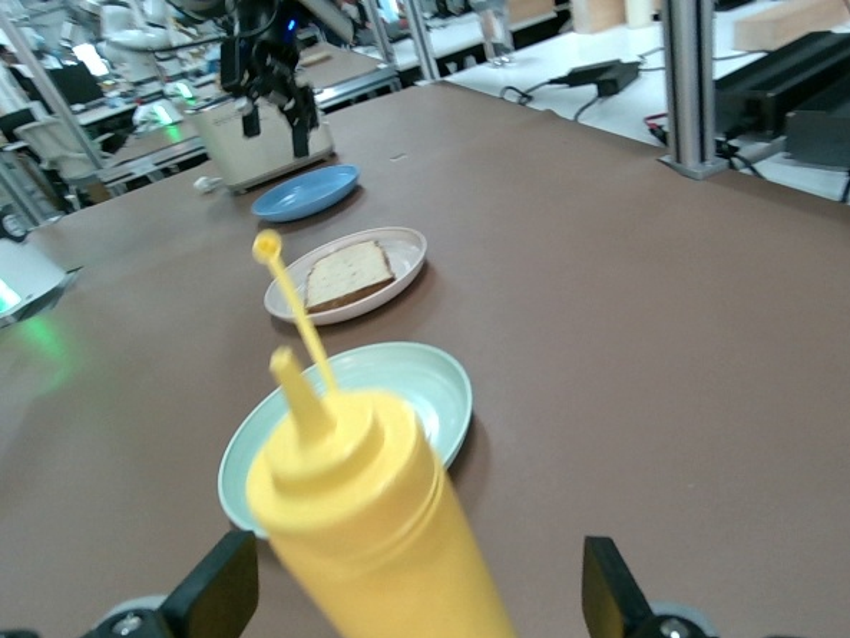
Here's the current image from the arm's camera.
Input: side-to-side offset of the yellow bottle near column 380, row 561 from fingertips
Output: About 1.3 centimeters left.
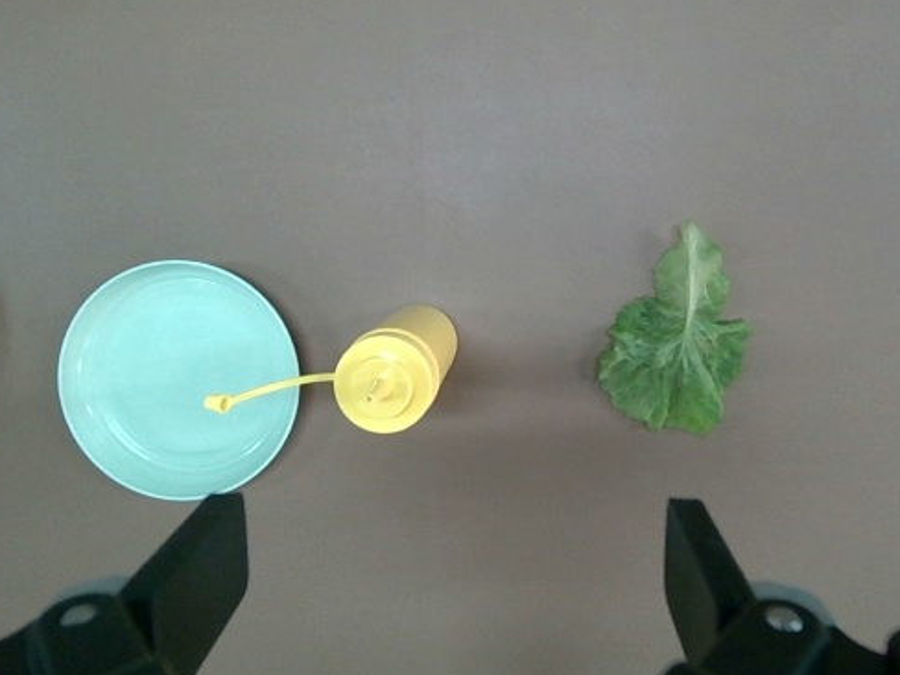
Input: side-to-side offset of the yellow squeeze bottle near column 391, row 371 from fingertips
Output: About 5.8 centimeters left.
